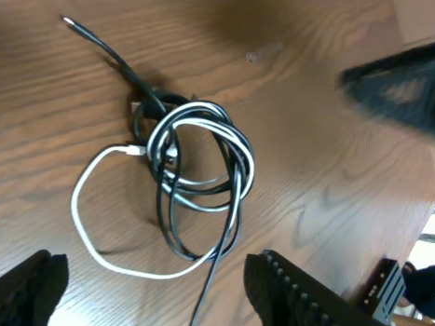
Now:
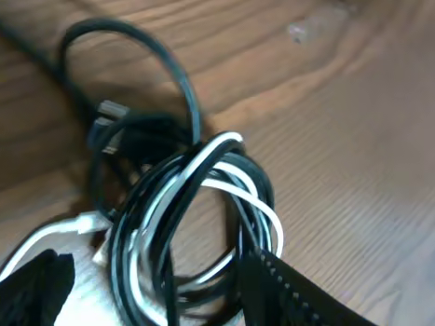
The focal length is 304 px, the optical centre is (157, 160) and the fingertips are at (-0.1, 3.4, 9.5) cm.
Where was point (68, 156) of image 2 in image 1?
[119, 114]
